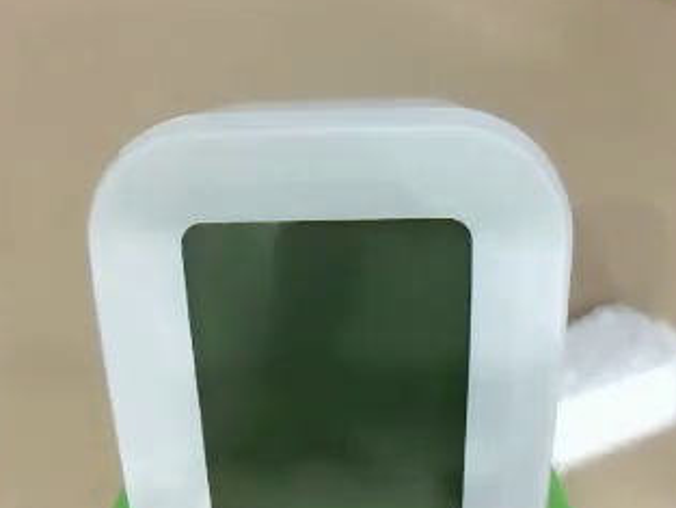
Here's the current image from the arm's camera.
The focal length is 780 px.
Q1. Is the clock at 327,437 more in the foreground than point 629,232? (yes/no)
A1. Yes.

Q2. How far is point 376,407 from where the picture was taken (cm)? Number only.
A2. 10.5

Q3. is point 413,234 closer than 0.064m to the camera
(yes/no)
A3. No.

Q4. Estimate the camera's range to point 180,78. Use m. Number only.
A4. 0.461

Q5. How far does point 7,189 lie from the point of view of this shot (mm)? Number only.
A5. 460

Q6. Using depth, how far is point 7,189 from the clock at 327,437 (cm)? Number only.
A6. 41.3

